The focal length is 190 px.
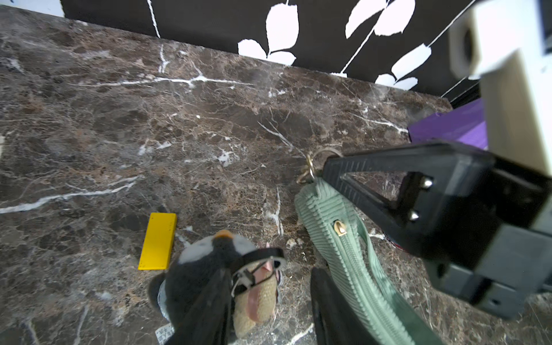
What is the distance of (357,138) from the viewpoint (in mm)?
424

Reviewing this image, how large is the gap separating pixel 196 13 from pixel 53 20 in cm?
23.6

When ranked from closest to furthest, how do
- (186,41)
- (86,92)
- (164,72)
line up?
(86,92)
(164,72)
(186,41)

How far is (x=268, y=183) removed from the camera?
316mm

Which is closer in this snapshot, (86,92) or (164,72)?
(86,92)

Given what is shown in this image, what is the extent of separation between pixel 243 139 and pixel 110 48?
0.28m

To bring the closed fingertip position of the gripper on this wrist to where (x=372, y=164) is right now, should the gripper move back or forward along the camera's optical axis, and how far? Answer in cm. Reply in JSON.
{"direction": "forward", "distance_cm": 2.4}

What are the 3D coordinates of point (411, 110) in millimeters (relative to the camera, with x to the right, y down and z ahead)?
(390, -147, 538)

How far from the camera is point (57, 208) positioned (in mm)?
224

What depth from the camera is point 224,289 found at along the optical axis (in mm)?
76

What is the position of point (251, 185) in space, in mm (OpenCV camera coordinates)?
(-30, 26, 306)

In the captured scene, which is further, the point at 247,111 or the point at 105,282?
the point at 247,111

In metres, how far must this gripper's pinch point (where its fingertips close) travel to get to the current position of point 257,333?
0.19

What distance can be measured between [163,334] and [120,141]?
23.7 cm

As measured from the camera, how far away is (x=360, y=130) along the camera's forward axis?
438mm

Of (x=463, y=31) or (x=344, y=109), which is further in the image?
(x=344, y=109)

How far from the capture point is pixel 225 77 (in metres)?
0.39

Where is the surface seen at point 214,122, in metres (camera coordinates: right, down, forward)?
(-0.097, -0.072, 0.335)

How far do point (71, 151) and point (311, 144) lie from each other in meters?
0.36

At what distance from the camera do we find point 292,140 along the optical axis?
0.37 metres

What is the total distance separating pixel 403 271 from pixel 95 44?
634mm

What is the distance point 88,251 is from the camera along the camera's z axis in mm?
216

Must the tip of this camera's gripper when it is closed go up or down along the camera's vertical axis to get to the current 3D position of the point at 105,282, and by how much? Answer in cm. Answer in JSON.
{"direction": "down", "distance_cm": 6.6}

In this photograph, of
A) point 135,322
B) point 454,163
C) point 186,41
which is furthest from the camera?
point 186,41

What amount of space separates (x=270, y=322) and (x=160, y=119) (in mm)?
313

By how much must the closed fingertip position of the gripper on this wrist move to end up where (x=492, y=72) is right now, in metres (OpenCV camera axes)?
(0.115, -0.097, 0.005)

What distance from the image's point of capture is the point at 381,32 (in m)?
0.44
